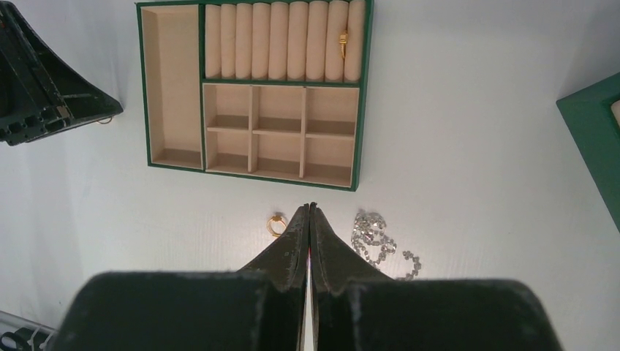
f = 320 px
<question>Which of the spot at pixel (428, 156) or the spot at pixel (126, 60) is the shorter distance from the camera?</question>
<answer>The spot at pixel (428, 156).</answer>
